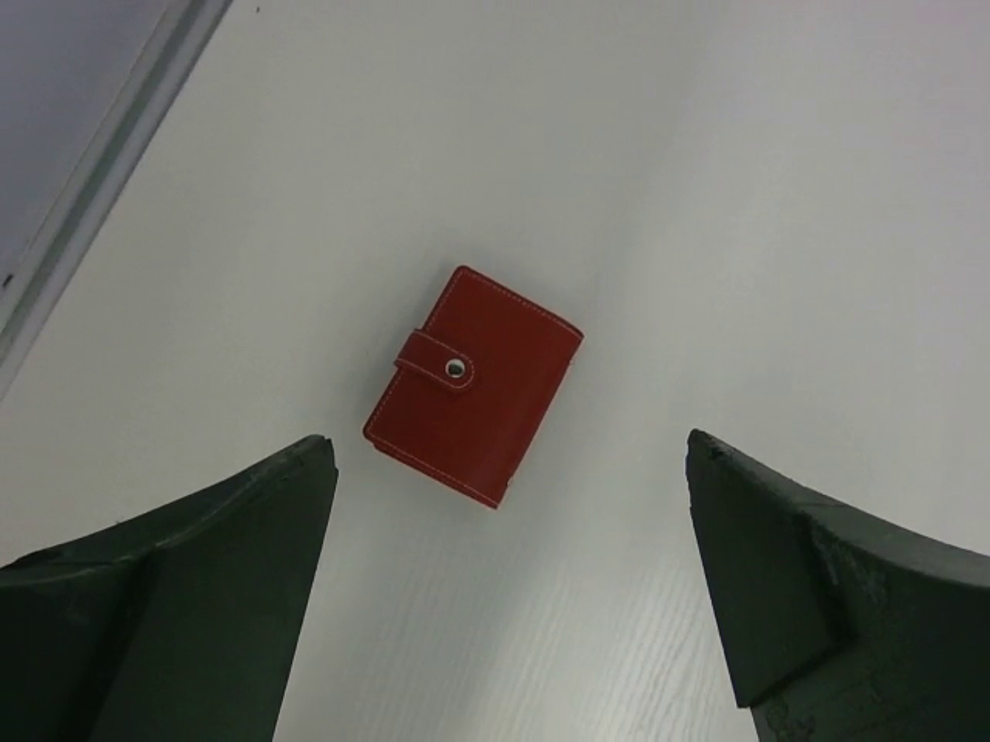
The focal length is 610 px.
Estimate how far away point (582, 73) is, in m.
0.37
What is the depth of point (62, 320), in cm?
30.8
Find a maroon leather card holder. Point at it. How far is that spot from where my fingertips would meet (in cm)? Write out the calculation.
Where the fingertips would meet: pixel (506, 449), depth ≈ 14.9 cm
Maroon leather card holder: pixel (458, 413), depth ≈ 30.5 cm
Ahead = object depth - fingertip depth = 30.5 - 14.9 = 15.6 cm
Right of the fingertips ≈ -2.3 cm
Down from the fingertips ≈ 0.2 cm
Straight-line distance = √(ahead² + right² + down²) = √(15.6² + (-2.3)² + 0.2²) = 15.8 cm
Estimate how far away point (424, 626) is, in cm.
30.1
